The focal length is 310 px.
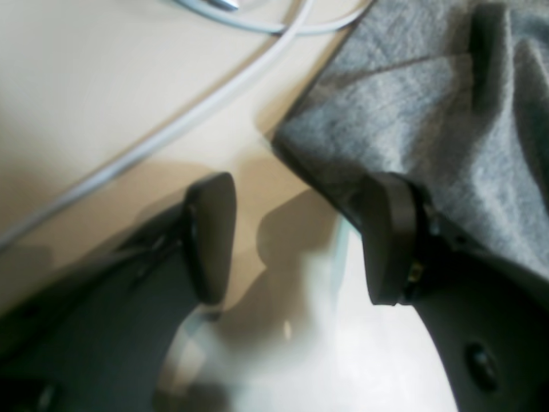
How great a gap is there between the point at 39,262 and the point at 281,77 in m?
0.112

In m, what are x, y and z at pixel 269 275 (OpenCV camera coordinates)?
(-0.002, 0.026, 0.118)

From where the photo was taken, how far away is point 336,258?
0.123m

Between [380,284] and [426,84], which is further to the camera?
[426,84]

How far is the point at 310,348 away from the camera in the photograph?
4.54 inches

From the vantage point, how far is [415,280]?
8.1 cm

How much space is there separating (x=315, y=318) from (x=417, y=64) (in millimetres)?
125

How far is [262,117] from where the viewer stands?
0.130 metres

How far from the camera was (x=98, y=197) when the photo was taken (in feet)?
0.379

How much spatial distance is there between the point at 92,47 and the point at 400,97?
12.8 centimetres

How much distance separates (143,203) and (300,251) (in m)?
0.060

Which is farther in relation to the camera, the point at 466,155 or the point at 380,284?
the point at 466,155

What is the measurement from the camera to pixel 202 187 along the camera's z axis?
90 millimetres

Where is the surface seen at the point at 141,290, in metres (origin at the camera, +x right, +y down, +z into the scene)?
(-0.029, 0.019, 0.072)

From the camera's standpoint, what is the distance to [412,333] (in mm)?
122

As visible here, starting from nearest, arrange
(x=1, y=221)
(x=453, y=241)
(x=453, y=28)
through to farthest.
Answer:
(x=453, y=241) → (x=1, y=221) → (x=453, y=28)

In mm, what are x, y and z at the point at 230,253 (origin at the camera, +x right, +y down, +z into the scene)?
(-15, 16, 108)

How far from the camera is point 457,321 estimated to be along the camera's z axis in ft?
0.225

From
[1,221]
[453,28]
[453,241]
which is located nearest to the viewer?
[453,241]

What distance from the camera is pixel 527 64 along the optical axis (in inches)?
5.99

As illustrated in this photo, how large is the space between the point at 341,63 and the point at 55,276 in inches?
5.40
